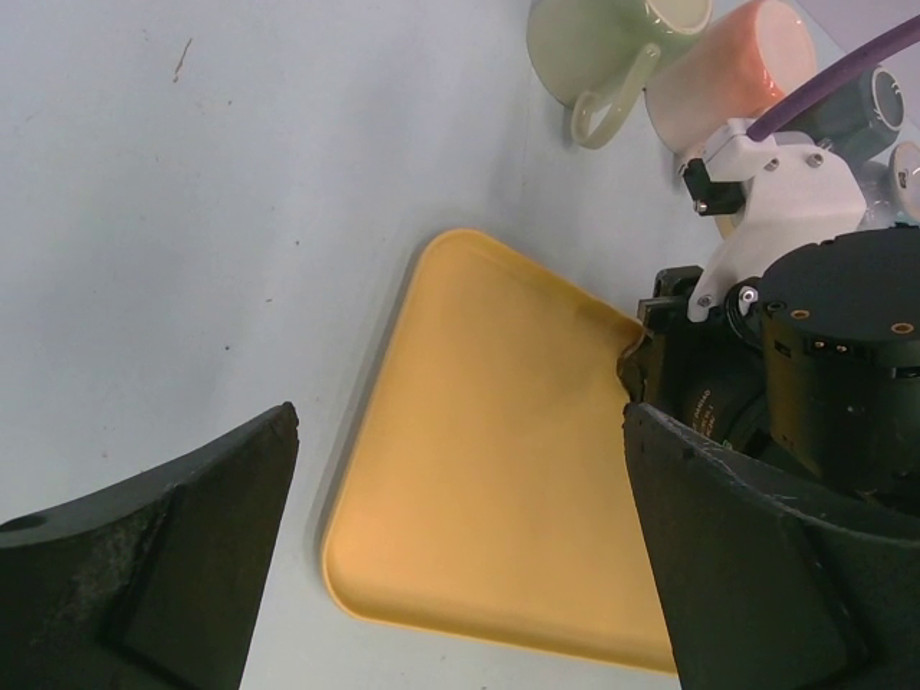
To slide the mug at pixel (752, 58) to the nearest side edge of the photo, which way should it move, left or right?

right

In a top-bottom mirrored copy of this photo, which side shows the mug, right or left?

right

